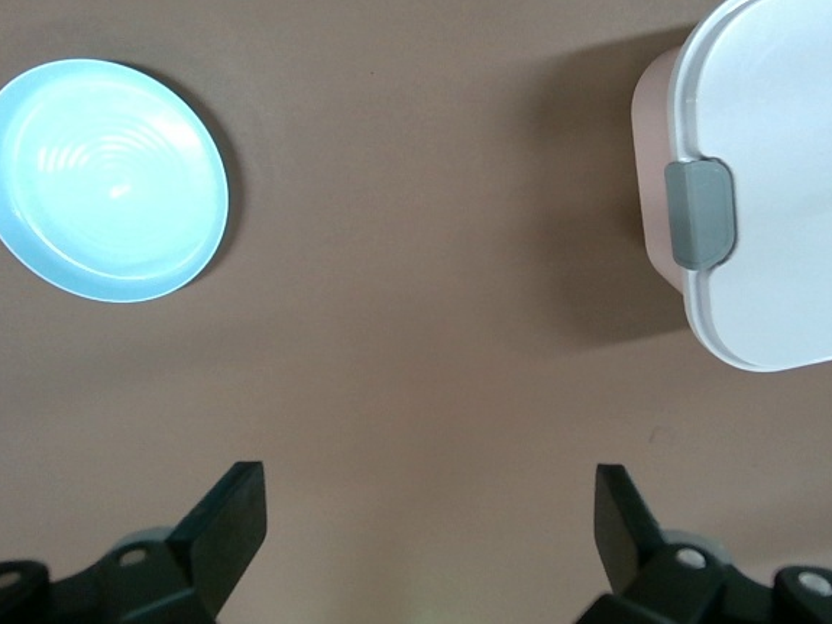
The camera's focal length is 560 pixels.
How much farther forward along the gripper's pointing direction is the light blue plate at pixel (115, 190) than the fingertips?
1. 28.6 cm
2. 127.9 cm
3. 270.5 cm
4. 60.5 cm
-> 1. 28.6 cm
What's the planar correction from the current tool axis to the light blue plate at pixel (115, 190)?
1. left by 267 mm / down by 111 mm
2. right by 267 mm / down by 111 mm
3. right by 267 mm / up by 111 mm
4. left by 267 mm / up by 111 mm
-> 4. left by 267 mm / up by 111 mm
